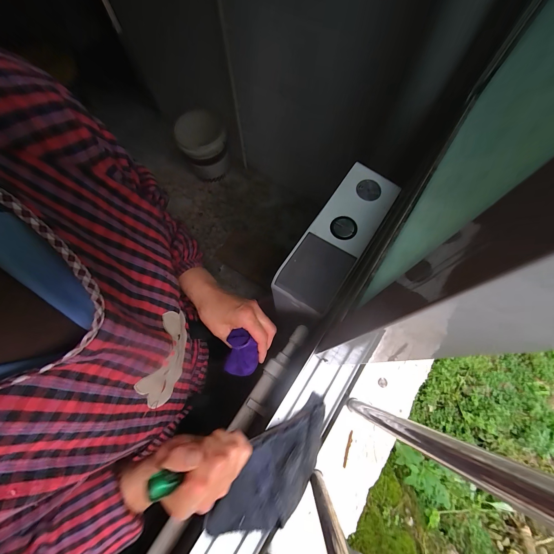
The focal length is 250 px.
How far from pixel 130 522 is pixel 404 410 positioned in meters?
0.389

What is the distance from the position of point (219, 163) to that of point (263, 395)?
4.843 ft

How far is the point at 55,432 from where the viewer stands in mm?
182

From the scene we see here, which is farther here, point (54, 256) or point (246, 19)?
point (246, 19)

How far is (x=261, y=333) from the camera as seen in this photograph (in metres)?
0.371

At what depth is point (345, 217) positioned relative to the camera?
53.5cm

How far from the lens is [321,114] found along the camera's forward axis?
1128 mm

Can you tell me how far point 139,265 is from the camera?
0.250m

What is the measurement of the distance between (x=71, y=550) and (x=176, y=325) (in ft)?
0.815

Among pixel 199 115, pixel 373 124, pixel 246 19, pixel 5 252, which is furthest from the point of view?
pixel 199 115

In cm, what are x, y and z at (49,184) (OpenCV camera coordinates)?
(-17.0, -6.9, 19.0)

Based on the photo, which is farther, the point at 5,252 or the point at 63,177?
the point at 63,177

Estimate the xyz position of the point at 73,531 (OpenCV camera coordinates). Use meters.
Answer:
(-0.218, 0.274, 0.273)

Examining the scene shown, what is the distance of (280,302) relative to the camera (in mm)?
583

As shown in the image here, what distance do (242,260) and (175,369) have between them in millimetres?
1256

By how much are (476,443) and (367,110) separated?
2.593m

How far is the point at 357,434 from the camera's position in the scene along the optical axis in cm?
38.5

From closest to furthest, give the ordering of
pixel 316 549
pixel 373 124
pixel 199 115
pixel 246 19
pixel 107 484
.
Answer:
pixel 107 484 → pixel 316 549 → pixel 246 19 → pixel 373 124 → pixel 199 115

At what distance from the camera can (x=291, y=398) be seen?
382 millimetres

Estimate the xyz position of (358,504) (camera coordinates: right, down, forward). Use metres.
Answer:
(0.115, 0.321, 0.358)

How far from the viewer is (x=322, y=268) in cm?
51.1

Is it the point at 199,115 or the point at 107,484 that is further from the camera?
the point at 199,115

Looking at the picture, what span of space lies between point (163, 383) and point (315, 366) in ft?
0.716
